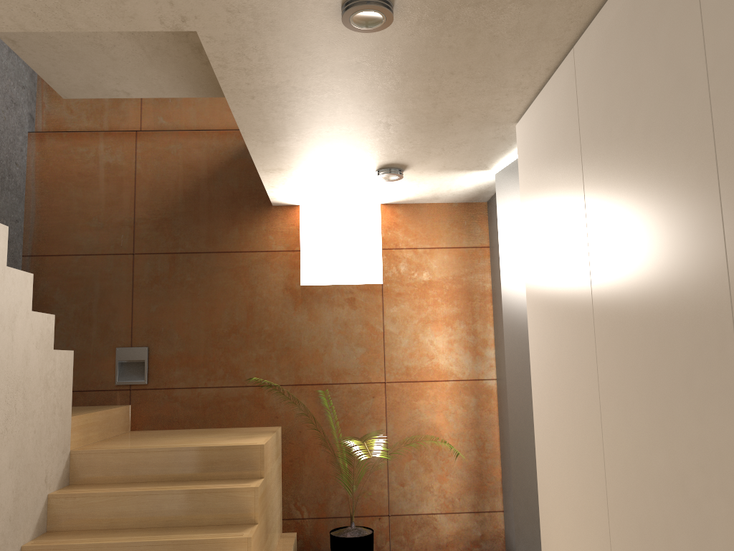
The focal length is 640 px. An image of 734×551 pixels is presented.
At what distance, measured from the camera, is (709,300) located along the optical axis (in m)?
1.54

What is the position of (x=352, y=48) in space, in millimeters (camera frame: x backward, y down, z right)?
(-2387, -852, -55)

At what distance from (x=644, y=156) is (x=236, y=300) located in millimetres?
3303

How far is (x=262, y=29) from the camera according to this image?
2.23 m

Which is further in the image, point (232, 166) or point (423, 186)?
point (232, 166)

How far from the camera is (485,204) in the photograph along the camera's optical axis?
15.7 ft

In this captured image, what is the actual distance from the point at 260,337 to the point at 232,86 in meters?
2.27

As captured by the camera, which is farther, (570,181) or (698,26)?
(570,181)

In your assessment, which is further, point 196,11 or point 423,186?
point 423,186

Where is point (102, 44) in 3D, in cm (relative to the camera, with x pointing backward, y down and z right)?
(-290, -105, -120)

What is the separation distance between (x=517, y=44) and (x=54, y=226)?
365 centimetres

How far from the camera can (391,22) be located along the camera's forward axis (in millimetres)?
2141

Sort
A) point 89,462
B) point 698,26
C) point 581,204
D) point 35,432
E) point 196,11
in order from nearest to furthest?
point 698,26
point 196,11
point 581,204
point 35,432
point 89,462

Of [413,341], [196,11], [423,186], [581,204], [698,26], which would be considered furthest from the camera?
[413,341]

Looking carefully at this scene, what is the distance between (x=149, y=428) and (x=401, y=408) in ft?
5.84

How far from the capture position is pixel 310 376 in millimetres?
4551

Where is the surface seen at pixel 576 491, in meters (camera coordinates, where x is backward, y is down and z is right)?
(-2.45, 0.83, 0.81)

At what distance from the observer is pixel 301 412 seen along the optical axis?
4.51 metres

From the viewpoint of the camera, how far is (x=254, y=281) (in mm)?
4626

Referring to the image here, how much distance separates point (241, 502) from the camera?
10.6ft

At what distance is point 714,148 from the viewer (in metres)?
1.51

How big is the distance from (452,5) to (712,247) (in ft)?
3.79

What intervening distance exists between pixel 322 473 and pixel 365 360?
0.84 meters
